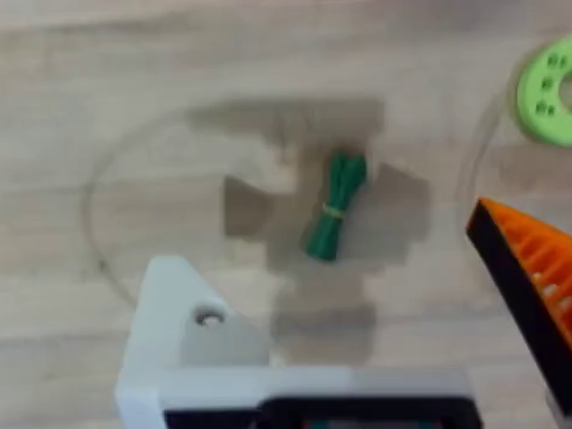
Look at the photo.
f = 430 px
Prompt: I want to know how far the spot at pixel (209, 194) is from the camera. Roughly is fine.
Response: That's 0.41 meters.

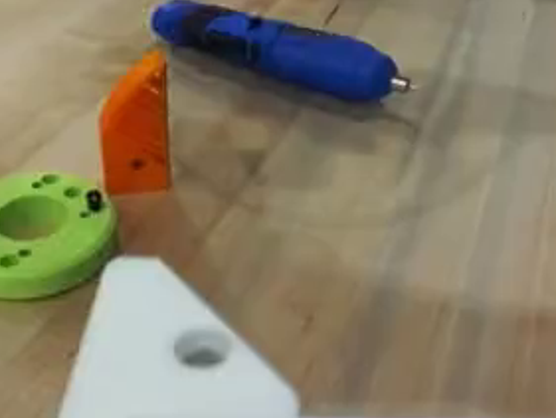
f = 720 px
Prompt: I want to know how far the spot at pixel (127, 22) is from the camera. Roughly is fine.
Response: That's 0.64 meters.

